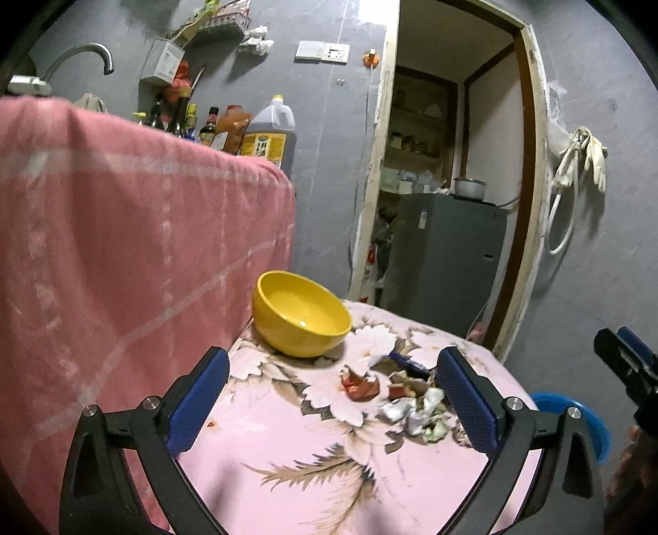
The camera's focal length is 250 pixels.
distance from the yellow bowl at [302, 313] to the taller pink-covered counter at [123, 247]? Roughly is fine.
around 31 centimetres
distance from pixel [438, 249] to pixel [184, 333]? Roughly is fine.
around 117 centimetres
distance from pixel [246, 146] to pixel [153, 401]? Roughly is fine.
around 64 centimetres
distance from pixel [154, 192] to pixel [475, 124]? Roughly is fine.
around 215 centimetres
What's the distance to the taller pink-covered counter at [123, 247] from the camera position? Roughly is fine.
around 10 centimetres
From the camera's point of view, is the yellow bowl at [302, 313] more than 70 centimetres away?
no
Report the depth value at pixel [475, 124]. Roughly is fine.
around 146 centimetres
Which is closer to where the photo was taken from, pixel [154, 192] or pixel [225, 243]?
pixel [154, 192]
